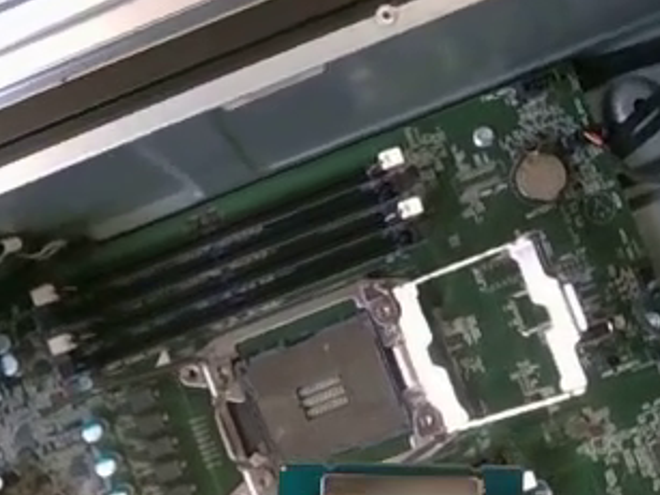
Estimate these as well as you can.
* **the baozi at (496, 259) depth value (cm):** Baozi not found.
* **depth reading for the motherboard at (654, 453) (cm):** 33.5
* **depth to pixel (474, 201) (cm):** 34.6
